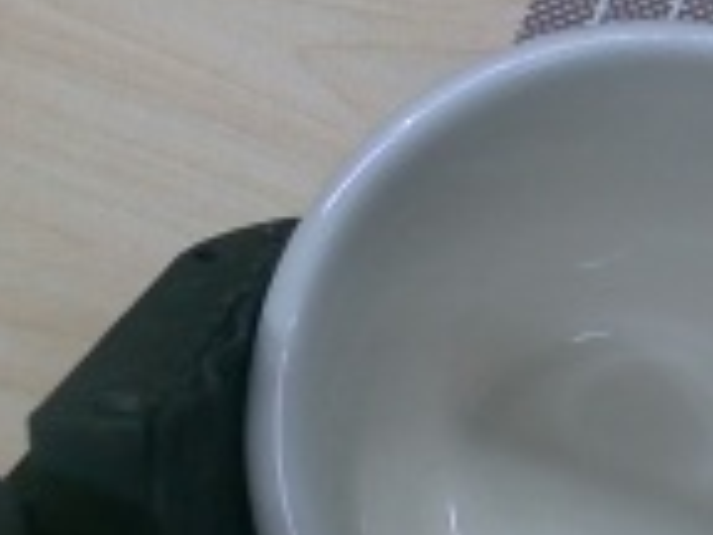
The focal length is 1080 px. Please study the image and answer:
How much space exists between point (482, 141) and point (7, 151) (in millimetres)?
127

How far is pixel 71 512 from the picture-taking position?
0.072m

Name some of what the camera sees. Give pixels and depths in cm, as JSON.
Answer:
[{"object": "small white cup", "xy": [670, 418], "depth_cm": 10.0}]

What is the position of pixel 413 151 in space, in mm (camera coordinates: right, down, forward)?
(5, -9, 85)

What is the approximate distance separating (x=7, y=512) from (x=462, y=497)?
0.044 m

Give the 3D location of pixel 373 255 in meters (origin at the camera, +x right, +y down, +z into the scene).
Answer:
(0.002, -0.001, 0.089)

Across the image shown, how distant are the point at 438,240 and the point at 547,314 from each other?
1.6 cm

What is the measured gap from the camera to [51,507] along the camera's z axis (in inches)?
2.84

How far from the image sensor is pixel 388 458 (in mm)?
96

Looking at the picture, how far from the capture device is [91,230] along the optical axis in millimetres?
187

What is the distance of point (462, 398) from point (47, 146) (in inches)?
4.55

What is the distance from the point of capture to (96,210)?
0.617ft

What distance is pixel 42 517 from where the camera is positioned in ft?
0.238

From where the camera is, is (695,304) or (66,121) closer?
(695,304)

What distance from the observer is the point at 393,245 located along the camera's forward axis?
0.294 feet

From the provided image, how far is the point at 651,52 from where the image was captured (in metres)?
0.083

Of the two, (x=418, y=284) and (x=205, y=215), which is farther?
(x=205, y=215)
